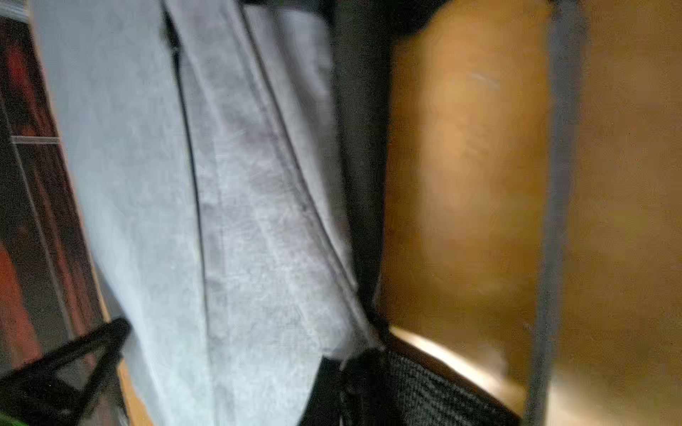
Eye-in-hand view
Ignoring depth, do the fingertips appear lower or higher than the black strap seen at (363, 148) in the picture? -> lower
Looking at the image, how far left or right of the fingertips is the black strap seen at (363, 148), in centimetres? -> right 0.7
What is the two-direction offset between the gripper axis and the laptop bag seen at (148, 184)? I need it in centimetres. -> left 10.7, up 4.2
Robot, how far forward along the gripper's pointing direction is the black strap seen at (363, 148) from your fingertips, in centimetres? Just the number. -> 1.8
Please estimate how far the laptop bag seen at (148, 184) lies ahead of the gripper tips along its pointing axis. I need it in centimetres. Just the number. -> 6.1
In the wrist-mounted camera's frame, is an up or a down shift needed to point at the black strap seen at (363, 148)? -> up
